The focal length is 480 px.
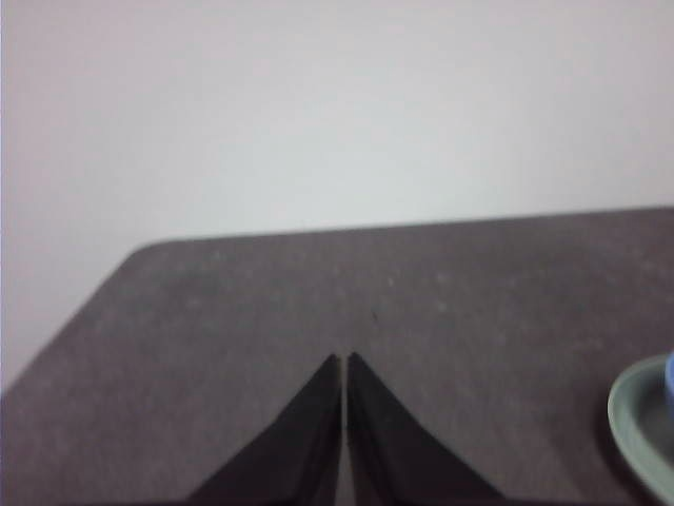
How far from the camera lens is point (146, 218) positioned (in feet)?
2.371

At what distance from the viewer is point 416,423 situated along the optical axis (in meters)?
0.087

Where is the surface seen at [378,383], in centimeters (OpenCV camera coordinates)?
(0.7, 2.8, 10.4)

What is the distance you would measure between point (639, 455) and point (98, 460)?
1.235ft

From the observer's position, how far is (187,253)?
703 millimetres

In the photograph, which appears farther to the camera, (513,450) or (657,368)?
(657,368)

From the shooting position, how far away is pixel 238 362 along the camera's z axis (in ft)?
1.481

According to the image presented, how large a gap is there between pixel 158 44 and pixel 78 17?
0.336 feet

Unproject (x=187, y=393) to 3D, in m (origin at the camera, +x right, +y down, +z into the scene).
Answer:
(-0.135, 0.121, 0.415)

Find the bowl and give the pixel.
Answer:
[668,386]

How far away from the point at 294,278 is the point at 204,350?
0.166m

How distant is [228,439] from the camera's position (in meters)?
0.364

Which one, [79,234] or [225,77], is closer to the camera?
[225,77]

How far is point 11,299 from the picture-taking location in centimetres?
75.6

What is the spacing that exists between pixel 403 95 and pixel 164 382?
48.8 centimetres

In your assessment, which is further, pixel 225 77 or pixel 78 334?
pixel 225 77

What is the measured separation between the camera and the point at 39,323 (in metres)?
0.776

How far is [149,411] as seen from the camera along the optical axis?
396 millimetres
